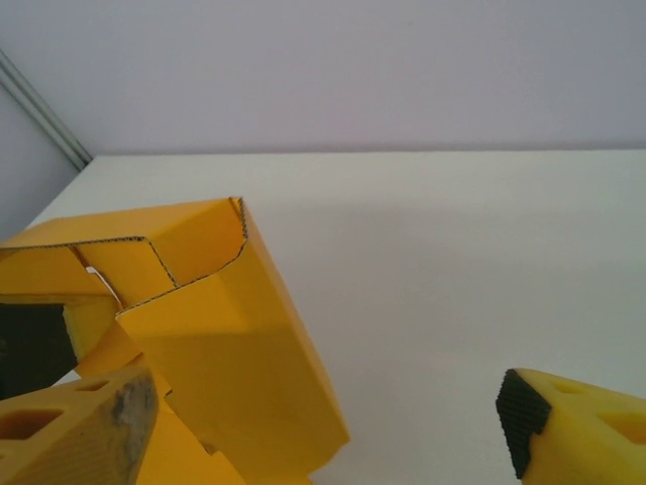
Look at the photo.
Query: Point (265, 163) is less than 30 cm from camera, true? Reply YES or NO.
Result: NO.
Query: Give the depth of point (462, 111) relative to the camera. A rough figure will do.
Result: Approx. 49 cm.
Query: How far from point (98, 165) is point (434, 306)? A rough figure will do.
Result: Approx. 69 cm.
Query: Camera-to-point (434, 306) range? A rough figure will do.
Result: Approx. 38 cm.
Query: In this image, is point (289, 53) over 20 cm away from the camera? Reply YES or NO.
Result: YES.
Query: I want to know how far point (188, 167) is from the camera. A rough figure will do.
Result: Approx. 67 cm.
